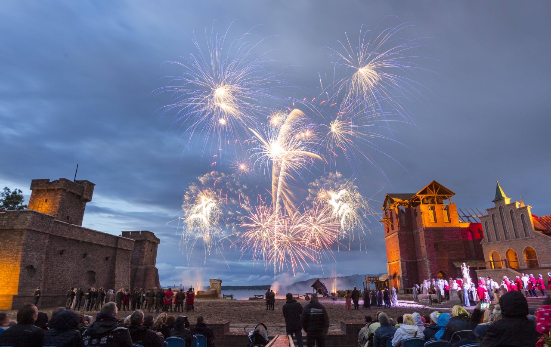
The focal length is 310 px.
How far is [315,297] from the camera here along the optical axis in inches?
308

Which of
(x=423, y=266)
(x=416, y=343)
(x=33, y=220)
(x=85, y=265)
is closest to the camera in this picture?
(x=416, y=343)

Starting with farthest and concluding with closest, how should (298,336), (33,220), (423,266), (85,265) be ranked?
1. (423,266)
2. (85,265)
3. (33,220)
4. (298,336)

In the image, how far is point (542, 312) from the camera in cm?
368

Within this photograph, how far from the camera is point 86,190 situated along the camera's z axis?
121 feet

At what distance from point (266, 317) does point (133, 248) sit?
3009 cm

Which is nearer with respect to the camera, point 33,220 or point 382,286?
point 33,220

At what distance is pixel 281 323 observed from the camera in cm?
1469

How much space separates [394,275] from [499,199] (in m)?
17.1

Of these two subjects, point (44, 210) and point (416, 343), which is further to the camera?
point (44, 210)

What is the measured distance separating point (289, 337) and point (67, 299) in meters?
22.0

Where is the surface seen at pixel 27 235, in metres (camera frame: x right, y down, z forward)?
(-19.15, 4.81, 23.62)

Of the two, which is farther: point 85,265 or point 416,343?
point 85,265

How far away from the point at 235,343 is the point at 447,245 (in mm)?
39915

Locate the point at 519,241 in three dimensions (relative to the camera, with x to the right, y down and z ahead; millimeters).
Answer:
(25678, 7184, 32188)

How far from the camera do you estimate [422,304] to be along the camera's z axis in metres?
26.8

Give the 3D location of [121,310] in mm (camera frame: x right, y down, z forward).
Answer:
(-11068, 9860, 21984)

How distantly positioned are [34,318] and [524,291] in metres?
30.2

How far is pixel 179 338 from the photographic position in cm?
575

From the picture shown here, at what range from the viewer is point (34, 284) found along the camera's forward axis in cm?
2362

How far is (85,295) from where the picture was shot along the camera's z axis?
89.6 ft

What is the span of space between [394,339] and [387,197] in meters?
45.7

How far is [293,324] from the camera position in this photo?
8.05 meters
